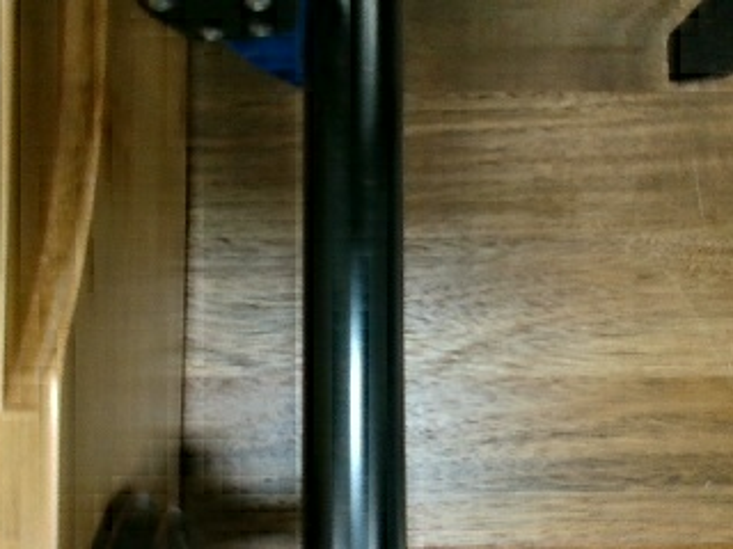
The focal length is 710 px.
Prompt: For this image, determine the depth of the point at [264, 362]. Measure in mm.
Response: About 209 mm.

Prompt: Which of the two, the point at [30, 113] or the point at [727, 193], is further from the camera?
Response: The point at [727, 193] is further.

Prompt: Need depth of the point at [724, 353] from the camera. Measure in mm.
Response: I'd say 216 mm.

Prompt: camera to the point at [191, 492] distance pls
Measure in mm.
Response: Somewhere near 206 mm.

